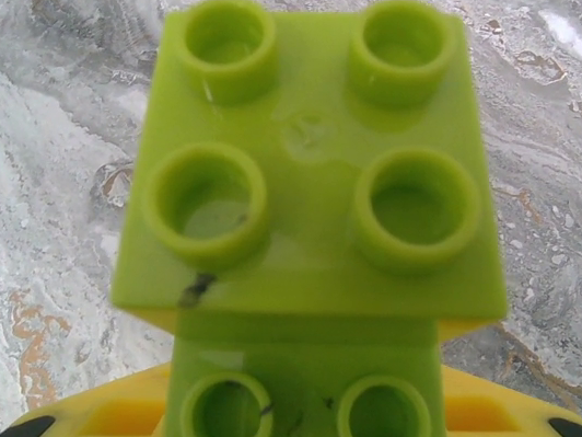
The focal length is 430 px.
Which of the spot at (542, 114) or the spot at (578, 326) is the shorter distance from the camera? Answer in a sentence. From the camera's viewpoint, the closer of the spot at (542, 114) and the spot at (578, 326) is the spot at (578, 326).
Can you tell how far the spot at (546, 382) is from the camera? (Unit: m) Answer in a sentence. Along the camera's viewing axis, the spot at (546, 382) is 0.146 metres out.
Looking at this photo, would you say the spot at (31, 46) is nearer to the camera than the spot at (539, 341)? No.
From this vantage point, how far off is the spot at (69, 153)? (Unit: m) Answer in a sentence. The spot at (69, 153) lies at roughly 0.182 metres from the camera.
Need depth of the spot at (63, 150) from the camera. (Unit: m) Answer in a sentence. In camera coordinates, the spot at (63, 150) has a depth of 0.183 metres.
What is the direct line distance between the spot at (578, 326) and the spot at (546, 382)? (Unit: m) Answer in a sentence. The distance separating the spot at (578, 326) and the spot at (546, 382) is roughly 0.024 metres.
